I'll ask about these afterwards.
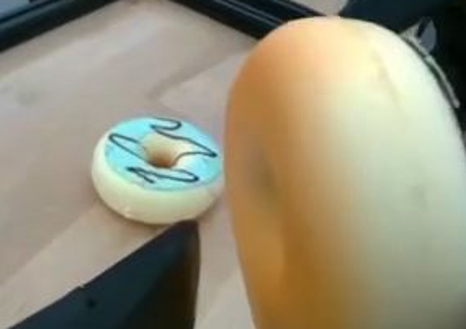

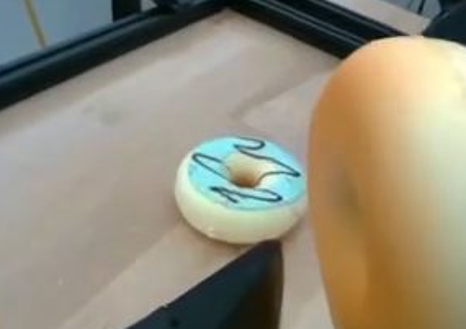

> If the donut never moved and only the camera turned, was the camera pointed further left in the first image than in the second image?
no
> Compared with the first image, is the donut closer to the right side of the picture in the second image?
yes
